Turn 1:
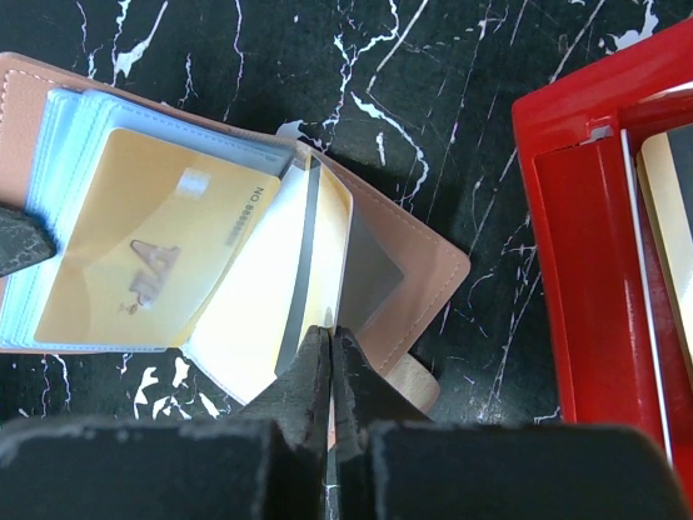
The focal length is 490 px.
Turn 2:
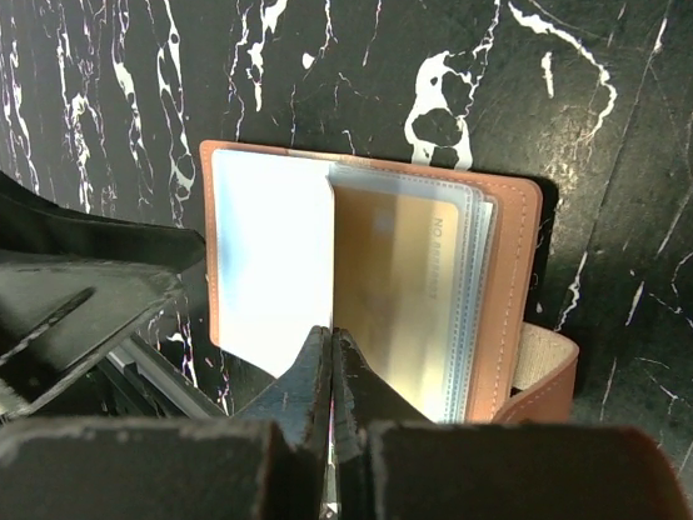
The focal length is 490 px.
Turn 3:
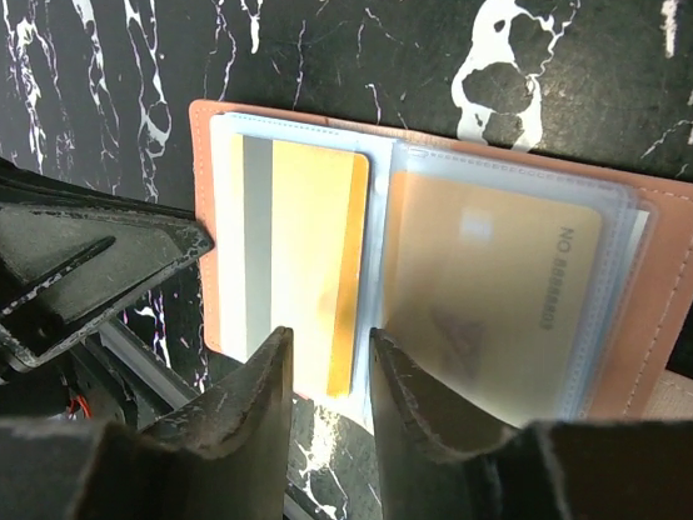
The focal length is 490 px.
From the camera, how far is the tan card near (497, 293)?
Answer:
Close to 12 centimetres.
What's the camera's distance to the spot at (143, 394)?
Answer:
I'd estimate 31 centimetres.
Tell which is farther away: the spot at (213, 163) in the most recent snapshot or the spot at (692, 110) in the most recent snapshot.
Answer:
The spot at (213, 163) in the most recent snapshot is the farther one.
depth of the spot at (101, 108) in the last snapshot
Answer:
Approximately 25 centimetres.
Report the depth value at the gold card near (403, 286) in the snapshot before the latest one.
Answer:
Roughly 17 centimetres from the viewpoint.
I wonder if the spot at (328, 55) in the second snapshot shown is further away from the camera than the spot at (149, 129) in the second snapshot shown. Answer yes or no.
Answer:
No.
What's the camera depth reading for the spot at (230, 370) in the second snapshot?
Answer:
It's roughly 27 centimetres from the lens.
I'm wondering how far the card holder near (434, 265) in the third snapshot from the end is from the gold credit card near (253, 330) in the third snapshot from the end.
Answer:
I'd say 7 centimetres.
